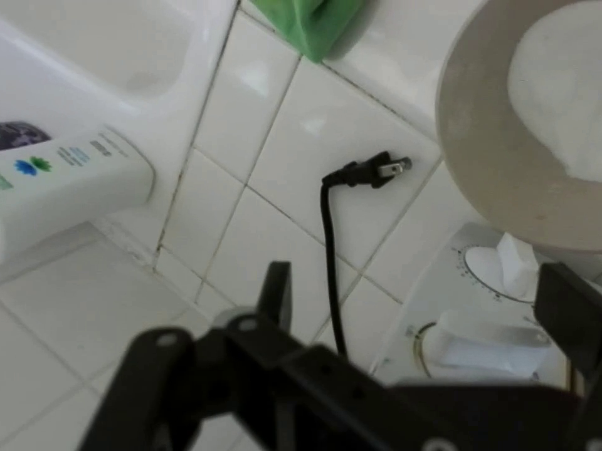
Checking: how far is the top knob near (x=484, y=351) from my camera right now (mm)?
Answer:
145 millimeters.
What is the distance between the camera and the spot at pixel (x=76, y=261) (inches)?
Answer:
16.7 inches.
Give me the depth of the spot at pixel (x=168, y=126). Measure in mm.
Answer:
376 millimeters.
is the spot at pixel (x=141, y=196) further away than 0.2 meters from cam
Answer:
Yes.
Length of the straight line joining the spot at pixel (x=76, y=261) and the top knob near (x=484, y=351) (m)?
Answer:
0.380 meters.
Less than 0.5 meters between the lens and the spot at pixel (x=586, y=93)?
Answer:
Yes.
